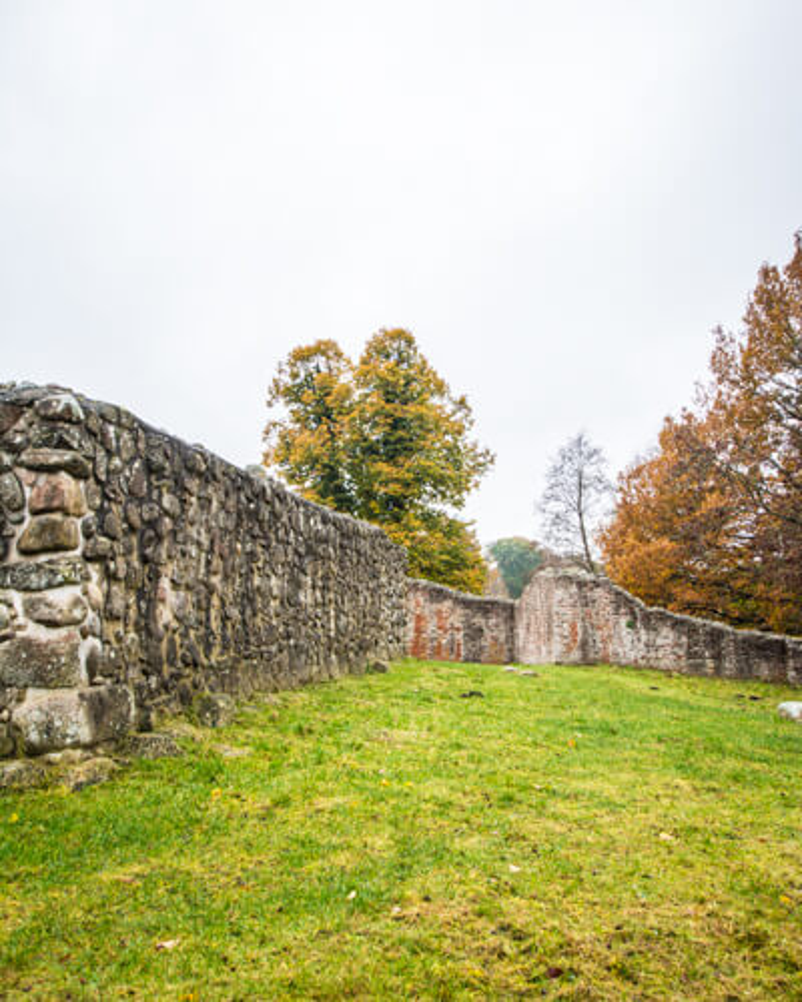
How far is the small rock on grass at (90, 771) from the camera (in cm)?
376.7
